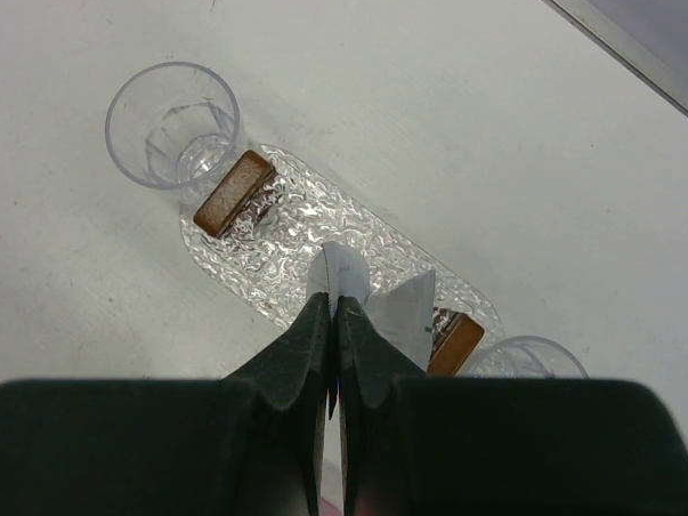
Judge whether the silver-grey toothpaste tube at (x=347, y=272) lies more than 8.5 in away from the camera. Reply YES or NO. NO
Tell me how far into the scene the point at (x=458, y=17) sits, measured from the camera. 15.0 in
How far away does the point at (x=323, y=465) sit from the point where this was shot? 13.8 in
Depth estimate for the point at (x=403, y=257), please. 14.3 in
